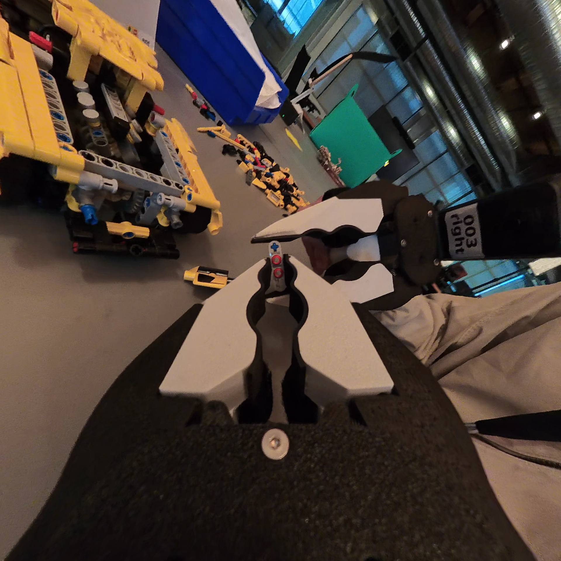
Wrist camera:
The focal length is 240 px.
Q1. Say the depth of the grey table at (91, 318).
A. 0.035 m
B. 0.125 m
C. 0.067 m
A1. B.

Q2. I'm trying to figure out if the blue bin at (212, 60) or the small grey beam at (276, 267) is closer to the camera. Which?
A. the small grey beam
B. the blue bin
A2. A.

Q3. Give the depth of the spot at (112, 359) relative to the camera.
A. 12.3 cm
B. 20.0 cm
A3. A.

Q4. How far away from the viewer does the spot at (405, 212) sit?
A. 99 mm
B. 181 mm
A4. B.

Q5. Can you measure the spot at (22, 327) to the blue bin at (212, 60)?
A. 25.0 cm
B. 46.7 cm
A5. B.

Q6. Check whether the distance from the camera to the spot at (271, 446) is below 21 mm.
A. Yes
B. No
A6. B.

